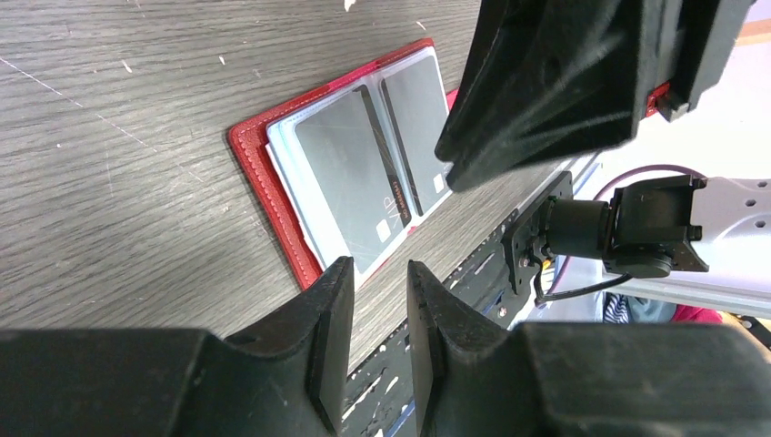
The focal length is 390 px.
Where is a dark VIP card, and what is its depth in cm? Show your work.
Location: (338, 134)
Edge pixels: (329, 106), (390, 242)
Apparent span = √((390 - 329)² + (242 - 106)²) = 149 px
True span ≈ 8.1 cm
Distance from the camera = focal length × true span / apparent span = 390 × 8.1 / 149 = 21.2 cm
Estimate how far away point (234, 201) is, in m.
0.162
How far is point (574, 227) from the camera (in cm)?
40.2
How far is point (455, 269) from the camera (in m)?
0.311
